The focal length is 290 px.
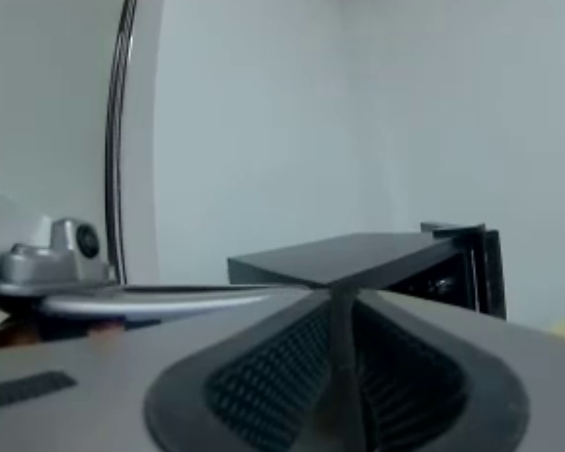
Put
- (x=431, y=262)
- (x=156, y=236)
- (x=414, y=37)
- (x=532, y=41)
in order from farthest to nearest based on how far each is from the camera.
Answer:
1. (x=414, y=37)
2. (x=532, y=41)
3. (x=156, y=236)
4. (x=431, y=262)

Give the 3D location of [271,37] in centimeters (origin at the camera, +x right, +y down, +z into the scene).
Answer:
(-6.1, -64.5, 90.0)

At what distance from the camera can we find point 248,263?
0.554m

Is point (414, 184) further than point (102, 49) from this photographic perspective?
Yes

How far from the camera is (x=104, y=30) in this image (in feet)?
2.386

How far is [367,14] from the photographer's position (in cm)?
118.4

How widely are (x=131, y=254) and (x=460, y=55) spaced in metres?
1.423

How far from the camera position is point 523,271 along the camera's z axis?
3.190 ft

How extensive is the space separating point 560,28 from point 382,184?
41.28 inches

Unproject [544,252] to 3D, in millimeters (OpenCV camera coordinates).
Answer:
(1007, 164, 905)

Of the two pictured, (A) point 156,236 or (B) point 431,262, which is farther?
(A) point 156,236

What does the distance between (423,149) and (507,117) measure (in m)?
0.387

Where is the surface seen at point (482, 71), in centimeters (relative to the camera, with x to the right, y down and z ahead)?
(82.9, -62.4, 93.2)

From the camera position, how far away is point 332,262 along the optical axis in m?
0.477

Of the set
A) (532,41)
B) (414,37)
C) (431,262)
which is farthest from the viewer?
(414,37)

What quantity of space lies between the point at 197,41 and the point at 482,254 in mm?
853

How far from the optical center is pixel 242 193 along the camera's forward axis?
2.695 feet

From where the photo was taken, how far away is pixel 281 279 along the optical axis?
43.7 centimetres

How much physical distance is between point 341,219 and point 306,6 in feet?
3.067

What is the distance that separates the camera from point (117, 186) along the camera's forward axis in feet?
2.634

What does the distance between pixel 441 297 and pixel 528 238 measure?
753 mm

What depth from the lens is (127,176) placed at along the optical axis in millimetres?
762
